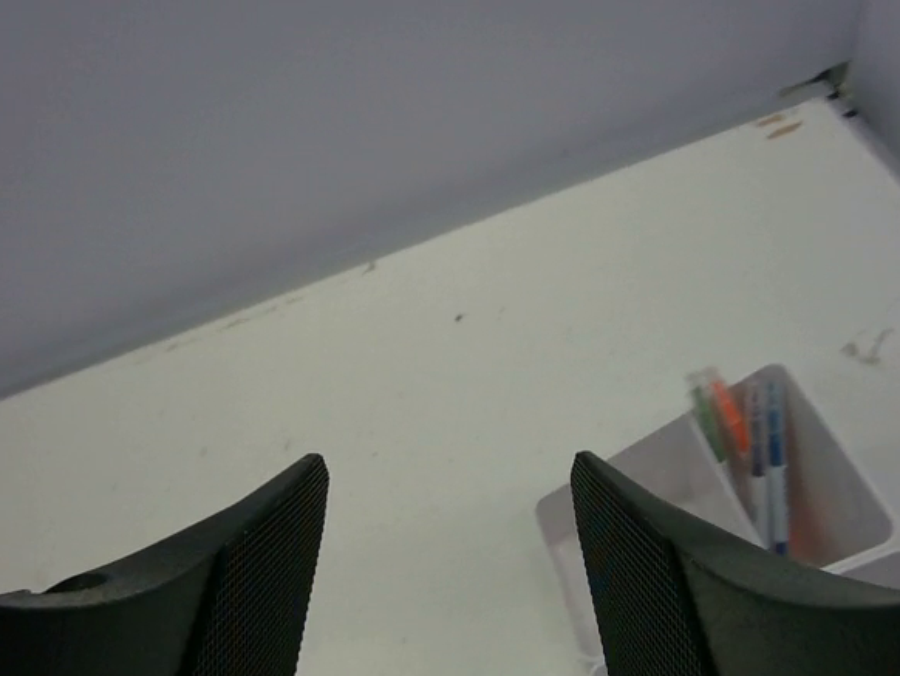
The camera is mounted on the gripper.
Query: What lateral correction lines the TCP up with the orange marker located at column 729, row 413?
Result: right by 5.5 in
Query: Check whether the white divided tray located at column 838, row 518 lies right of the TCP. True or false?
Result: true
Query: Please report the distance between the lens and the white divided tray.
Result: 11.2 in
